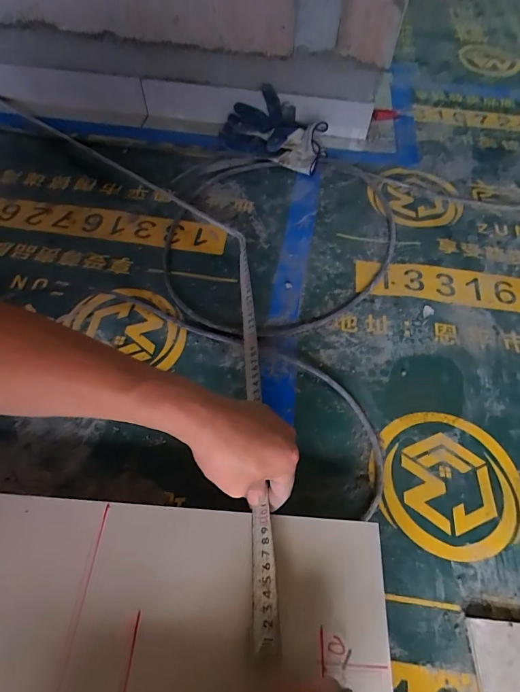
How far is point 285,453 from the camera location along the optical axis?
0.318 m

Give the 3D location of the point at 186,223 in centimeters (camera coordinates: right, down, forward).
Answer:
(-11.9, -19.9, 61.7)

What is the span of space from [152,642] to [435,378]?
0.416 meters

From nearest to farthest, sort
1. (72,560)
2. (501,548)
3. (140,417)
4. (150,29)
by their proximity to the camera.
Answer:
(140,417)
(72,560)
(501,548)
(150,29)

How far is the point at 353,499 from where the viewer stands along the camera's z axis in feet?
1.354

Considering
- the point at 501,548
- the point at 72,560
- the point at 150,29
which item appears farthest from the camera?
the point at 150,29

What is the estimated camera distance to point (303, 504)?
403 mm

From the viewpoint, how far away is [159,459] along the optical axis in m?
0.426

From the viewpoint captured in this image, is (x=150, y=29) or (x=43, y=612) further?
(x=150, y=29)

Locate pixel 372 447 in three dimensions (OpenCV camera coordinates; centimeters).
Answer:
(13.2, 11.9, 44.4)

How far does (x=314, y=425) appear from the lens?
1.490 ft

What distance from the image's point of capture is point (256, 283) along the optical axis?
57.1 cm

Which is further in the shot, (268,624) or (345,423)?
(345,423)

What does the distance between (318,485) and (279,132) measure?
60.9cm

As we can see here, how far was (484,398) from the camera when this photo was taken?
0.480 m

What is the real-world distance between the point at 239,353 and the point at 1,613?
13.39 inches

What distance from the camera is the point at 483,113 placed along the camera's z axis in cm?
82.9

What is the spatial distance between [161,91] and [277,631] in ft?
2.845

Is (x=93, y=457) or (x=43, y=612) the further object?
(x=93, y=457)

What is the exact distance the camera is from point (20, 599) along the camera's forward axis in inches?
12.32

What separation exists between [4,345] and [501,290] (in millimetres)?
629

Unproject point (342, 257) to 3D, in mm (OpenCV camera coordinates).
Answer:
(132, -141, 602)

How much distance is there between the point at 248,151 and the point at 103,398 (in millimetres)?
594
